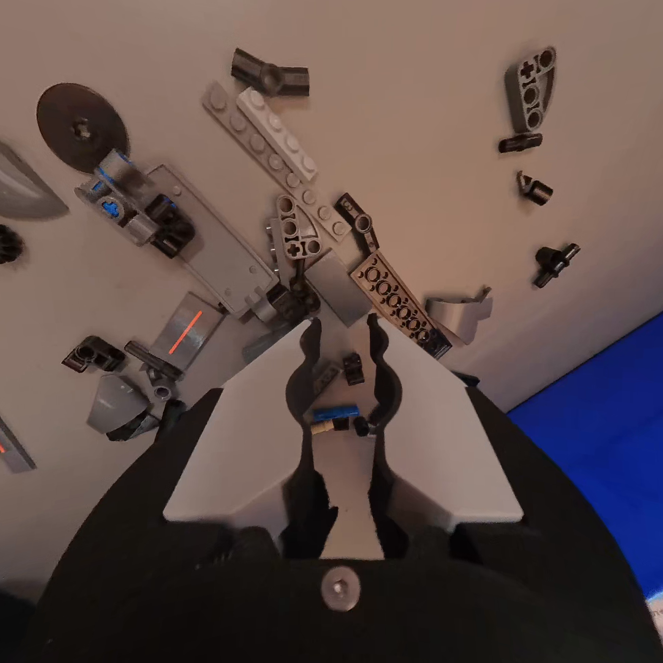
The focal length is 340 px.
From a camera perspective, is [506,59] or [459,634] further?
[506,59]

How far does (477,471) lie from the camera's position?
0.068 meters

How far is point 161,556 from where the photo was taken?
0.181 ft

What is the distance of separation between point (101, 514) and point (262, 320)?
0.095m

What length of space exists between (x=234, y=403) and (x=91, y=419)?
0.325 feet

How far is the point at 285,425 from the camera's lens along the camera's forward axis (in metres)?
0.081

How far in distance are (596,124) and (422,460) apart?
162 millimetres

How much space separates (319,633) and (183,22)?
0.514ft

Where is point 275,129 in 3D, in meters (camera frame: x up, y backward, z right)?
(0.068, -0.121, -0.018)

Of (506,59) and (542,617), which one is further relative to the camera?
(506,59)

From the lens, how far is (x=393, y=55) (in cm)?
12.4

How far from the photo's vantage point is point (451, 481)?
6.6cm

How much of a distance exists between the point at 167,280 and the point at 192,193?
35 mm

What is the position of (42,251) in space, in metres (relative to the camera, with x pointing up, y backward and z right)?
(0.028, -0.129, -0.103)

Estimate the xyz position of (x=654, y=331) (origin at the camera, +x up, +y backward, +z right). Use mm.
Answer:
(-1, -179, 178)

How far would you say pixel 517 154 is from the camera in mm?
143

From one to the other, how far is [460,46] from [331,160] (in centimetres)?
5.9

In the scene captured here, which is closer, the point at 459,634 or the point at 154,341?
the point at 459,634

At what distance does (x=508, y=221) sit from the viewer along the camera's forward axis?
15.3 cm

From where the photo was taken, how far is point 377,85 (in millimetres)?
127

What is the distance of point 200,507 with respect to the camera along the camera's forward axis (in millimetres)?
63
